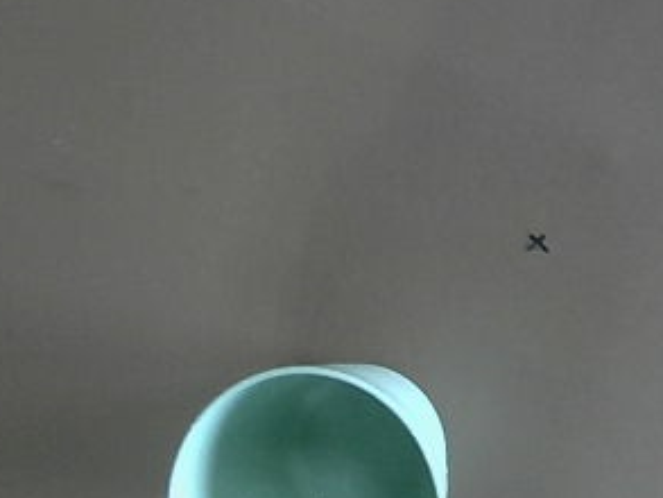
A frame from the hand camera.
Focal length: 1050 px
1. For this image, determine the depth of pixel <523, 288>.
approximately 13.9 inches
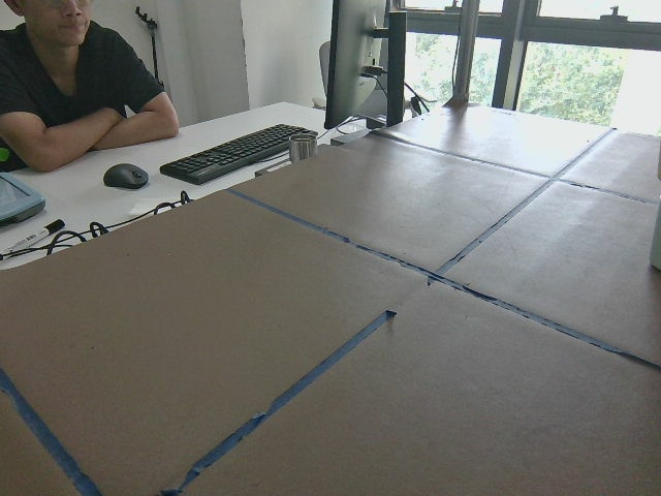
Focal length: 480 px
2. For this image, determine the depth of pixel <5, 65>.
approximately 43.2 inches
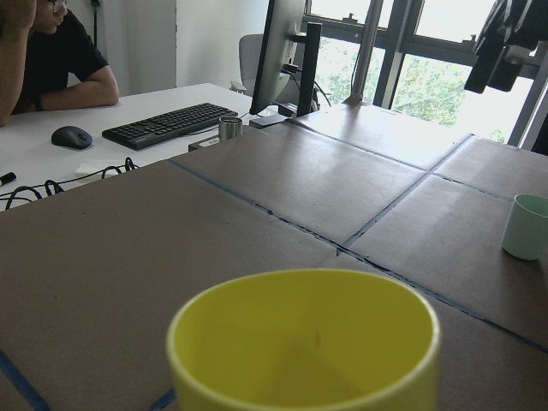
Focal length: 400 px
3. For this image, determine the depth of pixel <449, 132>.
approximately 45.4 inches
